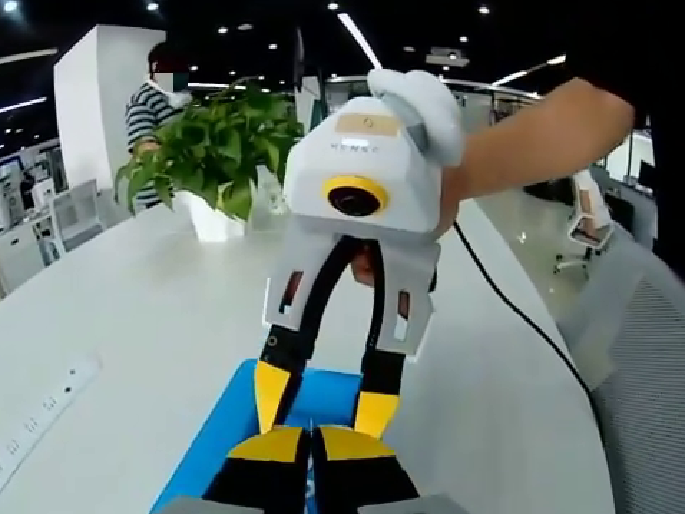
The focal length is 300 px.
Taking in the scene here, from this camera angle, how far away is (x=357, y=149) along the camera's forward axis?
0.113 meters

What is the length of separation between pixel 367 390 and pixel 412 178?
103mm

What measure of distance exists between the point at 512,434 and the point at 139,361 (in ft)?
1.345

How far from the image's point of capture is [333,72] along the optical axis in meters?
5.168

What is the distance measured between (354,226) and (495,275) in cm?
39.9

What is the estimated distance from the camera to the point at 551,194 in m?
4.248

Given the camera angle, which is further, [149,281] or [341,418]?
[149,281]

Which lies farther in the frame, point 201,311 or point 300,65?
point 300,65

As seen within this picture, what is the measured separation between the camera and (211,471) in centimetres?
16.1

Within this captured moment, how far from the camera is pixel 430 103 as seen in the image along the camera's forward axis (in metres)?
0.119

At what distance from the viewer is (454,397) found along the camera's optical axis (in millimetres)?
253

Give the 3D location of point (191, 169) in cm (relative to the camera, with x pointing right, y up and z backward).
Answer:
(-26.4, 16.4, -47.9)

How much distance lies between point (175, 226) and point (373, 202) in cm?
79.4

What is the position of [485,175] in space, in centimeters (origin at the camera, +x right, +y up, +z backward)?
(10.9, 6.4, -20.6)

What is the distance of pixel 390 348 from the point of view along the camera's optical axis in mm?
150

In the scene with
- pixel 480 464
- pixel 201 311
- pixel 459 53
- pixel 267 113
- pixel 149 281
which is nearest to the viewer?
pixel 480 464

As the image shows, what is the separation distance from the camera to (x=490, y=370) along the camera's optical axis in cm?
28.1

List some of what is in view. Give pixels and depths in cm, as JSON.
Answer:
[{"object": "container", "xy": [209, 447], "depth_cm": 16.7}]
